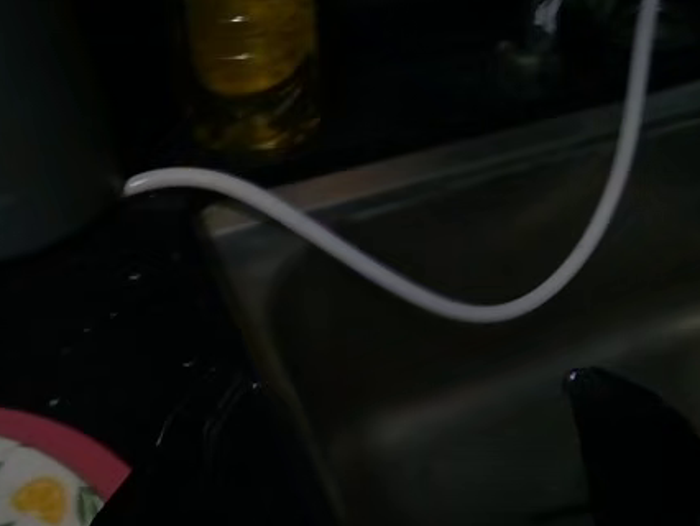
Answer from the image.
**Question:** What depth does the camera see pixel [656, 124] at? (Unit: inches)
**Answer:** 17.6in

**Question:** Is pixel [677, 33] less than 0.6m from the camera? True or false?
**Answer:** true

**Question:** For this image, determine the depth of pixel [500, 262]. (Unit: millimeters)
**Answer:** 452mm

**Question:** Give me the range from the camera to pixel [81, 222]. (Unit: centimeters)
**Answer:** 32.7cm

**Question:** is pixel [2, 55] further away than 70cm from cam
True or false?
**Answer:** false

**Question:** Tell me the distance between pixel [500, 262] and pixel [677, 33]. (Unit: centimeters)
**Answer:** 21.1cm

